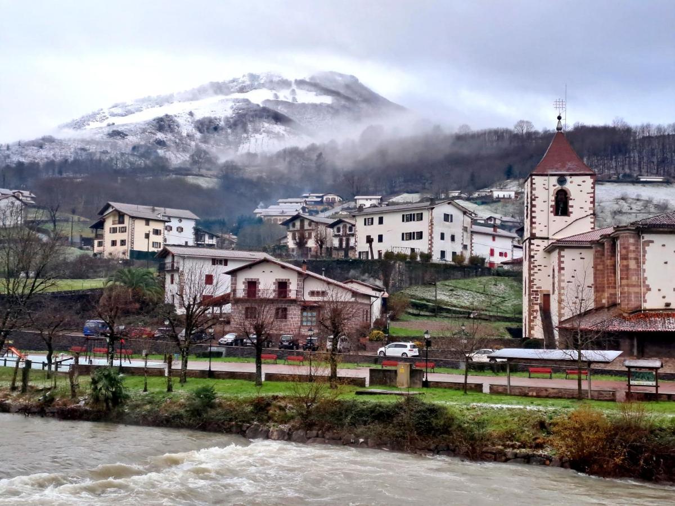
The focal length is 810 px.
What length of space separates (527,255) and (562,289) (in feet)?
19.0

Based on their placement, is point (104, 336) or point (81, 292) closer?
point (104, 336)

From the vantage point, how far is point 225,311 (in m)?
58.2

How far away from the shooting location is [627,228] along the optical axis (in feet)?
142

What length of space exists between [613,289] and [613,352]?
12.6 metres

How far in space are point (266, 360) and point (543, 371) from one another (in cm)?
1410

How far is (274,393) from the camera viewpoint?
3247 cm

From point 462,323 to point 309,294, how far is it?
1032cm

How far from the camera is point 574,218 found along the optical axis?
55.9 metres

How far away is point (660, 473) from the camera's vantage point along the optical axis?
25172mm

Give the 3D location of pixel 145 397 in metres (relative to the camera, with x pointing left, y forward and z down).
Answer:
(7.76, 32.97, 5.85)

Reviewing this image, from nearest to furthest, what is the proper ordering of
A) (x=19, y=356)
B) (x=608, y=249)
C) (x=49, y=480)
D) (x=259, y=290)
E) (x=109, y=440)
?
(x=49, y=480)
(x=109, y=440)
(x=19, y=356)
(x=608, y=249)
(x=259, y=290)

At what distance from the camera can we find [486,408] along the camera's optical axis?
29000mm

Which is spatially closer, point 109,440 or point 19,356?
point 109,440

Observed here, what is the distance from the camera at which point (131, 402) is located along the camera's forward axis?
3262cm

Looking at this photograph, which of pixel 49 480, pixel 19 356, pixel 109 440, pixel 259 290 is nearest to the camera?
pixel 49 480

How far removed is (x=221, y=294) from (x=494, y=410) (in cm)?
3396

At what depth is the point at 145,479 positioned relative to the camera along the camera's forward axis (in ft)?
76.5

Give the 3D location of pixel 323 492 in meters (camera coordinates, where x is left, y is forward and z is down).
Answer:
(0.40, 22.89, 6.73)

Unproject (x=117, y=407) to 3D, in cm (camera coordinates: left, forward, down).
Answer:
(874, 3231, 615)

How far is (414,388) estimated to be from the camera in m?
33.5

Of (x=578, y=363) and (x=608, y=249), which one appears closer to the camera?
(x=578, y=363)

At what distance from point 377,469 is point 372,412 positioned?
435cm
